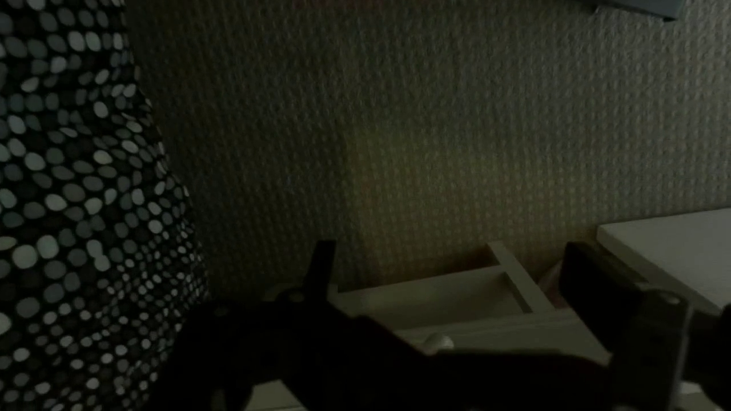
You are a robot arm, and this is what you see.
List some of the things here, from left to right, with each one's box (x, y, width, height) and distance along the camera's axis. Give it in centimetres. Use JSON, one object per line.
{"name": "black polka dot fabric", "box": [0, 0, 207, 411], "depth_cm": 19.8}
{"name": "white cabinet", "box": [597, 208, 134, 105], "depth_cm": 60.5}

